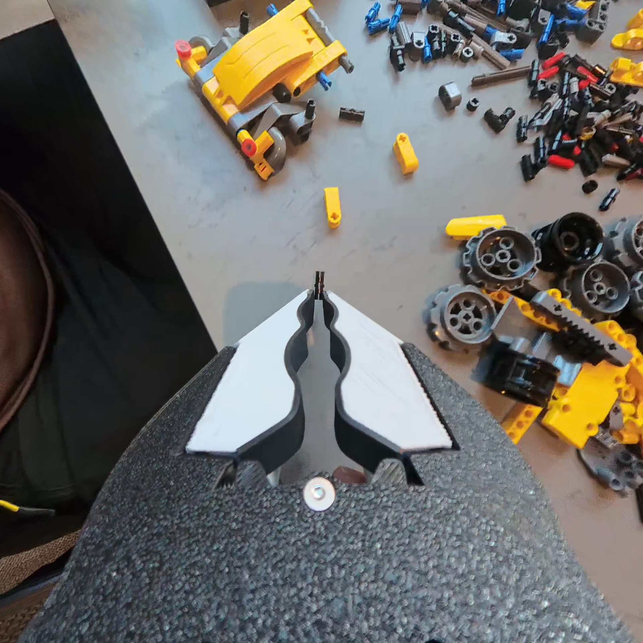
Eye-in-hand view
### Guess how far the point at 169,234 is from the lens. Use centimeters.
approximately 15.9 cm

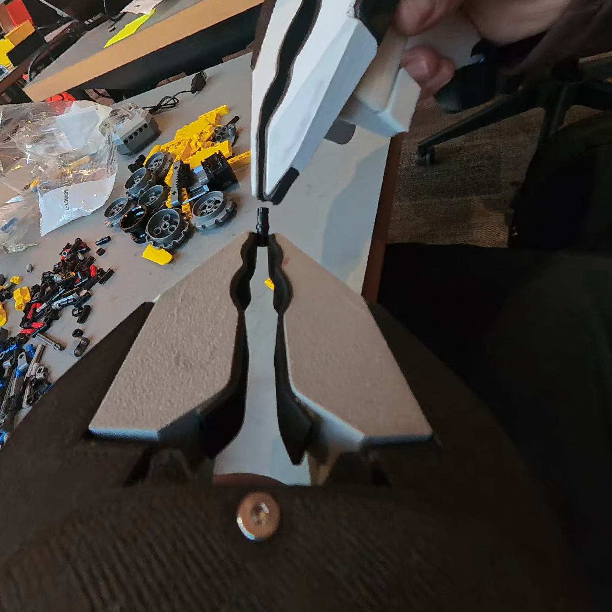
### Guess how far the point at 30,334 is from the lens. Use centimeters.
approximately 28.5 cm

